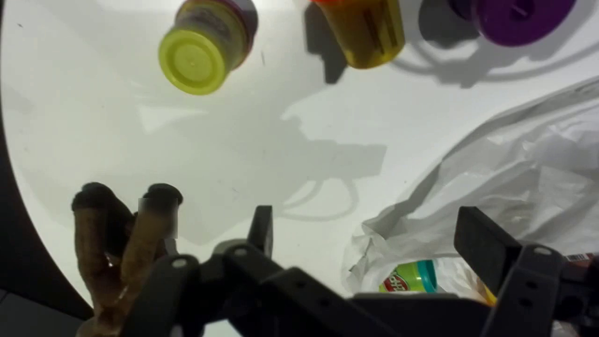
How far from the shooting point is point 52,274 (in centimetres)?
170.7

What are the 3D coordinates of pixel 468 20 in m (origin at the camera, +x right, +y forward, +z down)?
(0.110, 0.226, -0.099)

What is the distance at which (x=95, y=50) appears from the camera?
0.812 ft

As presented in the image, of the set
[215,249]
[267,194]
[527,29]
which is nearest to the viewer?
[527,29]

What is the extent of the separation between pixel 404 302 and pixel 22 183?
0.380 metres

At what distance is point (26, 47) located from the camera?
24.8cm

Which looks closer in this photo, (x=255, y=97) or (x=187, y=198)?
(x=255, y=97)

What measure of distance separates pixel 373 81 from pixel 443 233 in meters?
0.140

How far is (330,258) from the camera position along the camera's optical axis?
1.280 ft

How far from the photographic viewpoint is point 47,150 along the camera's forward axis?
306mm

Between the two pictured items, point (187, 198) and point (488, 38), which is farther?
point (187, 198)

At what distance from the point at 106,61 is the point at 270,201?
0.589 feet

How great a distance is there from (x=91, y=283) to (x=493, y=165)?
35.0 centimetres

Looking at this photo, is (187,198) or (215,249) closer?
(187,198)

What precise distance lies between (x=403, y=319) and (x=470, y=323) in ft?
0.054

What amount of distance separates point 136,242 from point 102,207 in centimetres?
5.4

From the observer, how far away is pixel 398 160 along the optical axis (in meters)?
0.301

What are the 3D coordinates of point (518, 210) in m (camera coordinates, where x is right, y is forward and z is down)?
(0.154, 0.243, 0.028)

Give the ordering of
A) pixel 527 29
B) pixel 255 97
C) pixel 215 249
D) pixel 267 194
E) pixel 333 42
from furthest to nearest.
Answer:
pixel 215 249
pixel 267 194
pixel 255 97
pixel 333 42
pixel 527 29

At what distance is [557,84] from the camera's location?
25.3 cm

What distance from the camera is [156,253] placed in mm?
353

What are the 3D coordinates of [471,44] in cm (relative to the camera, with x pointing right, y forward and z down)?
(11.8, 23.7, -8.7)

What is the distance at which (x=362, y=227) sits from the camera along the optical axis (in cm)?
35.5
